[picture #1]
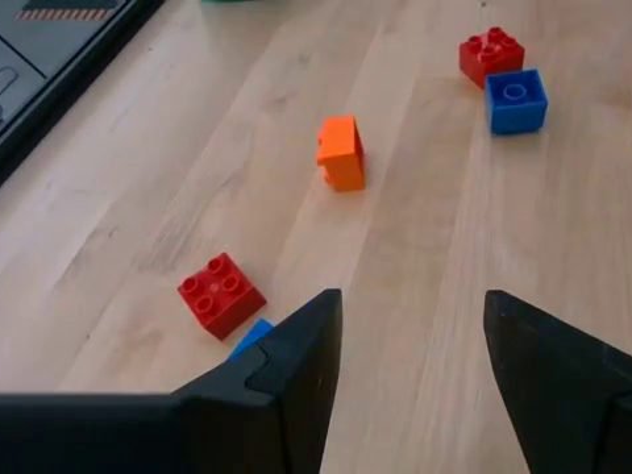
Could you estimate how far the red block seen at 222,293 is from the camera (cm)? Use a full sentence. In camera coordinates, the red block seen at 222,293 has a depth of 21.8 cm.
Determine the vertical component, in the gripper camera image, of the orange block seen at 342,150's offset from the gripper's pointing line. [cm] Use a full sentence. In the end effector frame, the vertical misalignment between the approach axis and the orange block seen at 342,150 is 2.1 cm up.
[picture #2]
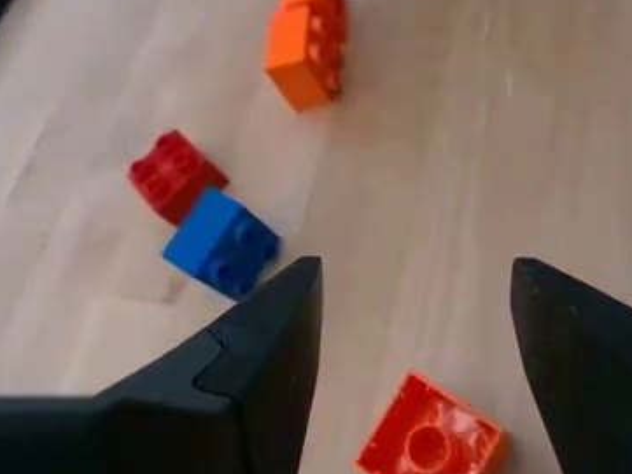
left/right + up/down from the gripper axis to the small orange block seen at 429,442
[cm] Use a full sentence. Centering the claw on the small orange block seen at 429,442 means moving it 0.8 cm right and 6.3 cm down.
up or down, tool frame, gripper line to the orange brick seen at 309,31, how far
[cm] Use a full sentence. To bring the jaws onto the orange brick seen at 309,31 vertically in the wrist view, the gripper should travel 3.7 cm up.
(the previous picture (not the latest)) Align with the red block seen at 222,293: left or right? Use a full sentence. The red block seen at 222,293 lies to the gripper's left.
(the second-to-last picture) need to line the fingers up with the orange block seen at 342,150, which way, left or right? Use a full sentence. Measured against the claw, the orange block seen at 342,150 lies left.
